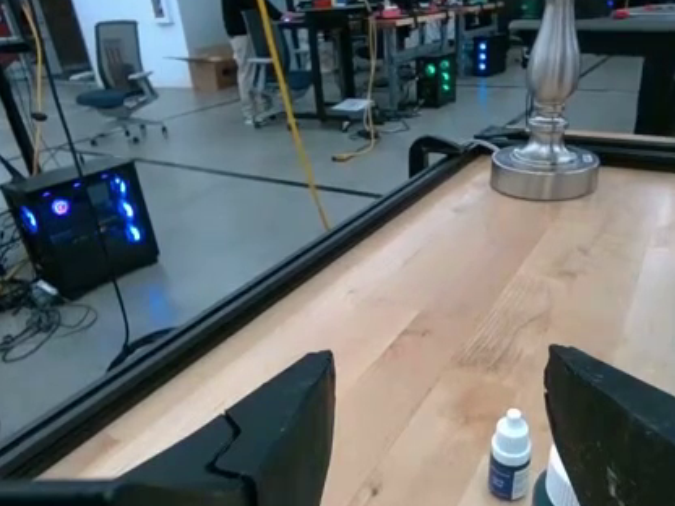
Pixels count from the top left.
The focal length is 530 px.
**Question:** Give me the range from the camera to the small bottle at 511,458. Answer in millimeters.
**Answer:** Approx. 226 mm.

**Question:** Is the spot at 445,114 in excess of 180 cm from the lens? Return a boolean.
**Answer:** True

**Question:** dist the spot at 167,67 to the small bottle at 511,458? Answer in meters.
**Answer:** Approx. 4.840 m.

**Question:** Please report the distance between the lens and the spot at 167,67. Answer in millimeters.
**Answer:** Approx. 4539 mm.

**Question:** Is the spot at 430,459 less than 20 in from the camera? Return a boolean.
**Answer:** True

